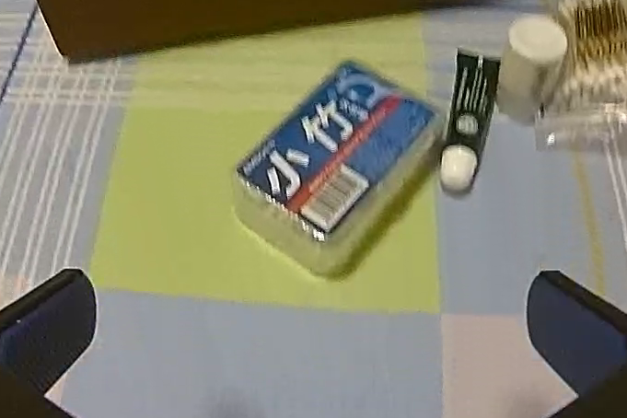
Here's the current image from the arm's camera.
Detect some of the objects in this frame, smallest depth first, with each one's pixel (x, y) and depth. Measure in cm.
- blue and white box: [318, 185], 26.4 cm
- black tube: [476, 78], 32.3 cm

